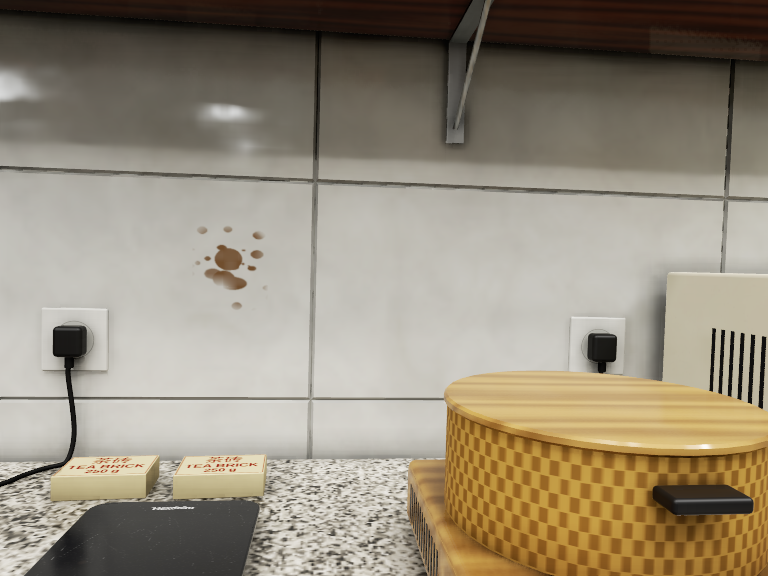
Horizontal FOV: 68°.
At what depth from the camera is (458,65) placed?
2.572ft

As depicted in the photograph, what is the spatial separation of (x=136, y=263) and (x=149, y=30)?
1.003ft

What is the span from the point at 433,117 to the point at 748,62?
0.476 meters

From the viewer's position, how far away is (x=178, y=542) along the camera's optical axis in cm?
50.7

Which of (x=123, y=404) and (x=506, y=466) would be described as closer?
(x=506, y=466)

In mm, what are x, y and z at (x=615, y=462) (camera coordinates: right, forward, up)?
(143, 353, -108)

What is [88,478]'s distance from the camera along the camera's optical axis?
0.631 metres

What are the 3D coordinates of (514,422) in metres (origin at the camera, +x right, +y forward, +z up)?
(0.089, 0.388, -0.091)

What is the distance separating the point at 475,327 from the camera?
31.88 inches

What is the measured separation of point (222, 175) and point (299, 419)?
0.348 metres

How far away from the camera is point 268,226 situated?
0.775 meters

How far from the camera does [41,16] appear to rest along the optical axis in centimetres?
73.5

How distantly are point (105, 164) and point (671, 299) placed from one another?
782 mm

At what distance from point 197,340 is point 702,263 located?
731mm

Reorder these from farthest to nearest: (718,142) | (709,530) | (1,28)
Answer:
(718,142), (1,28), (709,530)

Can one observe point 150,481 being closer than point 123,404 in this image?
Yes

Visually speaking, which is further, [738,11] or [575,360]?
[575,360]

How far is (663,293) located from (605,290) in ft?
0.292

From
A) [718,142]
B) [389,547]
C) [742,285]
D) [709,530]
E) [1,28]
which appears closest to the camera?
[709,530]

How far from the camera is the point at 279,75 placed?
2.520ft

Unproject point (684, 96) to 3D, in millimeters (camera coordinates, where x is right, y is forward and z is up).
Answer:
(435, 828, 277)

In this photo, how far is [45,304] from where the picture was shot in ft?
2.458

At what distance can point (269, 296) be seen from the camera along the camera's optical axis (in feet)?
2.554
